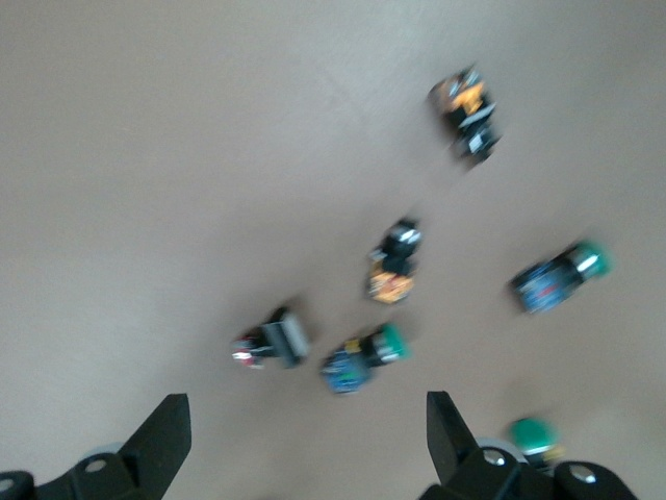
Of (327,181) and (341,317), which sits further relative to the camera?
(341,317)

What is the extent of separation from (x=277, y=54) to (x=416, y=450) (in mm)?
414

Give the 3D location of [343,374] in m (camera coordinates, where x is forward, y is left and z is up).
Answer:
(0.377, -0.008, -0.115)

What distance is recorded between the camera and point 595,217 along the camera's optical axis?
15.07 inches

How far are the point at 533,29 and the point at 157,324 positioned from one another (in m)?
0.44

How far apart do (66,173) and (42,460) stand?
0.30 m

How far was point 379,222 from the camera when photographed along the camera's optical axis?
376mm

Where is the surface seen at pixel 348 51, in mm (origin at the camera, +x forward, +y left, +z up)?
(345, -11, 172)

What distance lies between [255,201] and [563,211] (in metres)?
0.29

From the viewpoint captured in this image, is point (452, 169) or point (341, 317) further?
point (341, 317)

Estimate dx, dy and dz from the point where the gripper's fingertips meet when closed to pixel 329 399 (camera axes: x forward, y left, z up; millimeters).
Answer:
(248, -4, -92)

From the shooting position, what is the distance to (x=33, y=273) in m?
0.38

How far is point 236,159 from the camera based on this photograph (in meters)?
0.36

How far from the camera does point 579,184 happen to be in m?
0.38

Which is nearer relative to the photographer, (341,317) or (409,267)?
(409,267)

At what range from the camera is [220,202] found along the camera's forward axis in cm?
36.8

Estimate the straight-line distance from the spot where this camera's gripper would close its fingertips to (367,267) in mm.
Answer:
229

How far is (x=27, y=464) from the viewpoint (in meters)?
0.41

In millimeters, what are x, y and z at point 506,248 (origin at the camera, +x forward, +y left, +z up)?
(386, -164, 3)

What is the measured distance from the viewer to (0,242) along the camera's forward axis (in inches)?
14.56

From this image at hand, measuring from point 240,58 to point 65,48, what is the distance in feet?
0.49

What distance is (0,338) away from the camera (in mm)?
388

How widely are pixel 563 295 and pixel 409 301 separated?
5.50 inches

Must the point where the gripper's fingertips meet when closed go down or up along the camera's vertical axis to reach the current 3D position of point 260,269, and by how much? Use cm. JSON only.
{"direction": "up", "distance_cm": 4.3}

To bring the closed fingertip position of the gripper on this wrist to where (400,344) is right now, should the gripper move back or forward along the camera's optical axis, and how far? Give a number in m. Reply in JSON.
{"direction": "forward", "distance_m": 0.211}
